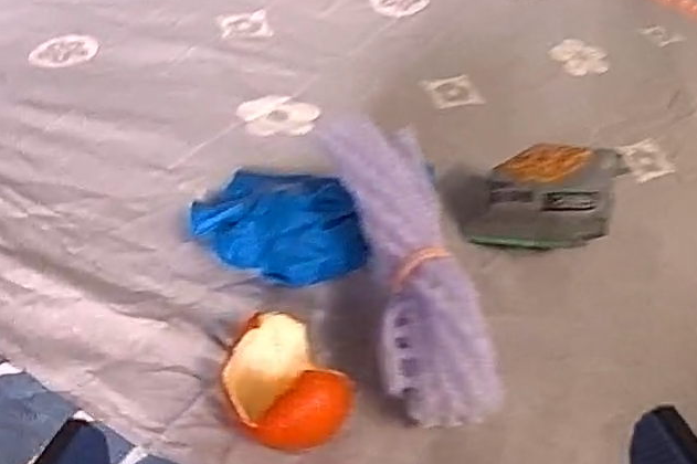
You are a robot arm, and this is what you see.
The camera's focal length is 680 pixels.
Reading the objects left to right like words in a sentence, does the orange peel come before or after the grey wrapper?
=> before
To move the view from the orange peel over to the grey wrapper, should the camera pan left or right?
=> right
Trimming the picture strip by strip from its top, does the orange peel survive longer than the grey wrapper?
=> yes
